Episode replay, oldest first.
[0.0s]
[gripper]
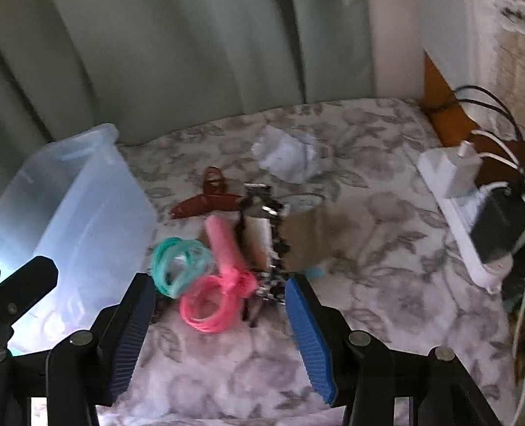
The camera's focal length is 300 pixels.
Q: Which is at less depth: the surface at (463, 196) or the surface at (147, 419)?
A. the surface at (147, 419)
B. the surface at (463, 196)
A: A.
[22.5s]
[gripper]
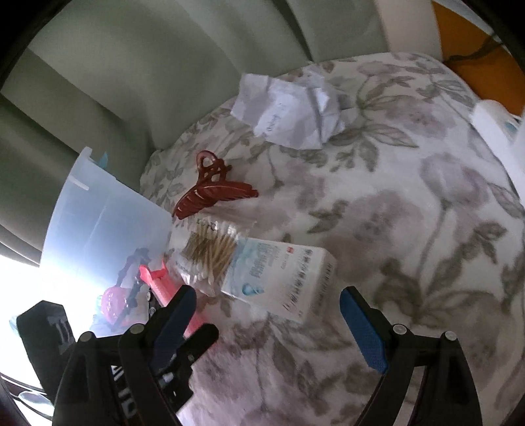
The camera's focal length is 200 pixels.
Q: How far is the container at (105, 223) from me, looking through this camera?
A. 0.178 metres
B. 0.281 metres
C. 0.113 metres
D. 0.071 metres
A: A.
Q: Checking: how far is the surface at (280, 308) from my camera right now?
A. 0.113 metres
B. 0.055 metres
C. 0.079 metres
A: A.
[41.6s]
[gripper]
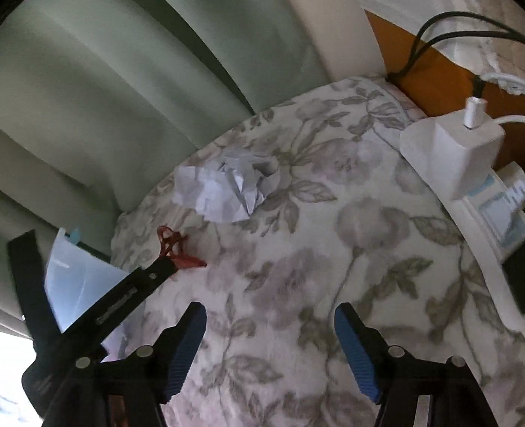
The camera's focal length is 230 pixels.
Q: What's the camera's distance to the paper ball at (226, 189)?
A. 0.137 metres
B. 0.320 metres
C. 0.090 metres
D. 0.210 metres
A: D.
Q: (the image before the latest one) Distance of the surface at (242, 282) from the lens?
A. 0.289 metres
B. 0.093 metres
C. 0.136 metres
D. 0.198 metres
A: C.
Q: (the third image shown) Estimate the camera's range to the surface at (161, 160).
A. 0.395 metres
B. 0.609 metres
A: A.
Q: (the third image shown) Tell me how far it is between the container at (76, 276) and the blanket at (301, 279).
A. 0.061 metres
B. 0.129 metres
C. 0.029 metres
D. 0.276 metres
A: D.
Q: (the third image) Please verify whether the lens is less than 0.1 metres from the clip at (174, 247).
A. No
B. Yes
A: A.
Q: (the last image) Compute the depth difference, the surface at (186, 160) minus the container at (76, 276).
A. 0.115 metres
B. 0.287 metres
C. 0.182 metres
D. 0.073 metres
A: C.
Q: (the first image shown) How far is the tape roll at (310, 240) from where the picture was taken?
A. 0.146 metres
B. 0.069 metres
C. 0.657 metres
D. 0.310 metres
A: D.
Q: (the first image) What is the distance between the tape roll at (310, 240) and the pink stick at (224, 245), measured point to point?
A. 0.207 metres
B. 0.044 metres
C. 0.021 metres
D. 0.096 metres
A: D.
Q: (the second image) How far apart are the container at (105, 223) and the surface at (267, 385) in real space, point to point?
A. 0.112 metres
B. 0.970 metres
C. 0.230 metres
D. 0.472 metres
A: C.
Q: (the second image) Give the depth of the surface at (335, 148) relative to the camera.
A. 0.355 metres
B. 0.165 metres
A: B.
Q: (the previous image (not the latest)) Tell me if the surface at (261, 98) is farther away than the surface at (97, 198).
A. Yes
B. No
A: B.
